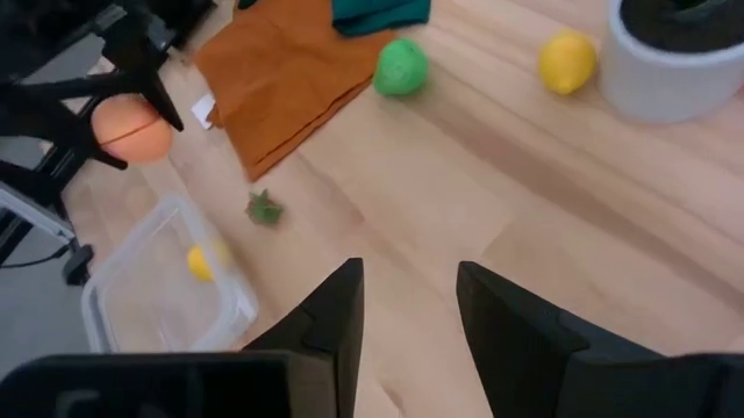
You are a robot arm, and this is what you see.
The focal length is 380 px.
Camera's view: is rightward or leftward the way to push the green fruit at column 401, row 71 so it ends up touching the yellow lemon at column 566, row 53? Rightward
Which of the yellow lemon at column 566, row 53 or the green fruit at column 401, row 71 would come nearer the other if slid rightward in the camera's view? The green fruit
